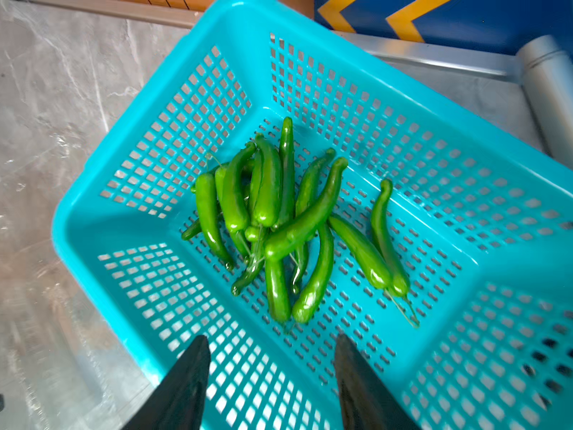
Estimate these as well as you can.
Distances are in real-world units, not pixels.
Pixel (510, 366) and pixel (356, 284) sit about 0.11 metres from each other.
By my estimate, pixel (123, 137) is 0.20 metres from the camera.
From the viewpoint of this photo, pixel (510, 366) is 0.17 metres away.
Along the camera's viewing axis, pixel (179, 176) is 0.26 metres out.
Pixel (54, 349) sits 0.29 metres from the camera.
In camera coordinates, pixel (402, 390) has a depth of 0.22 metres.
